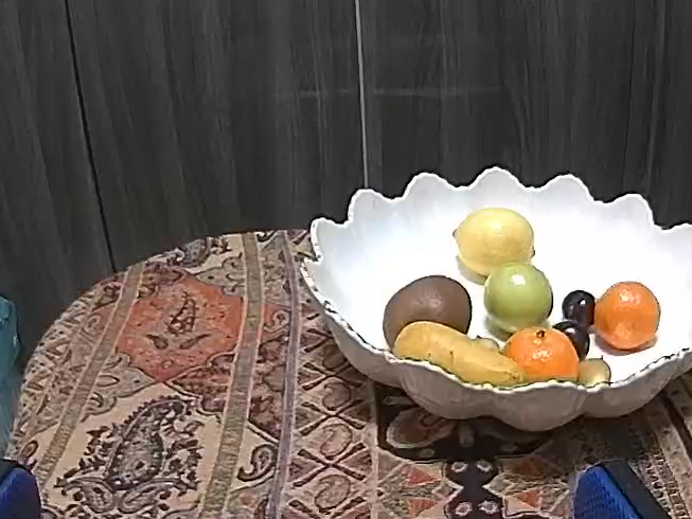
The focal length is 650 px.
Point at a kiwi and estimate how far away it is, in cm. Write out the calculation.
Position in the image: (429, 298)
Edges: (384, 315), (471, 300)
Size in the image = √((471 - 384)² + (315 - 300)²) = 88 px
Actual size ≈ 5.5 cm
Distance = focal length · actual size / size in the image = 650 · 5.5 / 88 = 40.6 cm
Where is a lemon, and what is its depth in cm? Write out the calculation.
Position in the image: (494, 235)
Edges: (457, 254), (529, 224)
Size in the image = √((529 - 457)² + (254 - 224)²) = 78 px
Actual size ≈ 6.0 cm
Distance = focal length · actual size / size in the image = 650 · 6.0 / 78 = 50.0 cm
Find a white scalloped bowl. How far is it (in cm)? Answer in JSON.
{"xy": [593, 245], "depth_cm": 47.9}
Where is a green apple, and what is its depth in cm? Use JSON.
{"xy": [517, 292], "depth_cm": 40.6}
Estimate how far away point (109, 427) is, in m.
0.372
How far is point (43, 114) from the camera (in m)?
0.875
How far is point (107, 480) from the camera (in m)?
0.334
